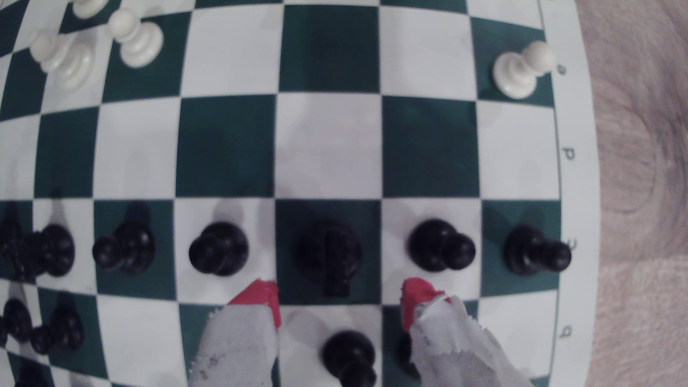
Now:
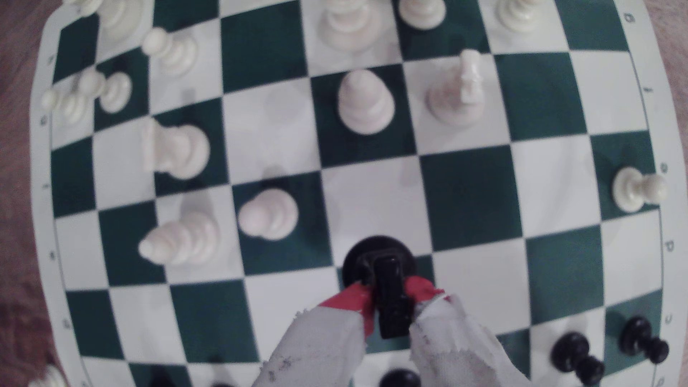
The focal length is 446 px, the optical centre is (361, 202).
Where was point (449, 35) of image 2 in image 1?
out of view
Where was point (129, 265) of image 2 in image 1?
[19, 104]
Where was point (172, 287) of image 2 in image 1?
[43, 122]
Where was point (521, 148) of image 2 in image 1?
[388, 19]
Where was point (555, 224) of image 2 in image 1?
[418, 94]
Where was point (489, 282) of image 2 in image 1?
[335, 139]
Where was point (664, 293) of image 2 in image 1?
[561, 210]
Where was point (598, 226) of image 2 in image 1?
[471, 107]
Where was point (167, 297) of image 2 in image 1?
[37, 132]
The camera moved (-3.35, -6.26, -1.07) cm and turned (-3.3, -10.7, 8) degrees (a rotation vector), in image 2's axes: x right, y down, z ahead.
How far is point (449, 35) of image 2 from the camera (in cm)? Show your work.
Same point in image 1: out of view, so can't triangulate
Estimated depth: about 16.5 cm
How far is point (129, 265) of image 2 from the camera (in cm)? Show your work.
Same point in image 1: (19, 104)
Lens distortion: too large to triangulate
Estimated depth: about 17.4 cm
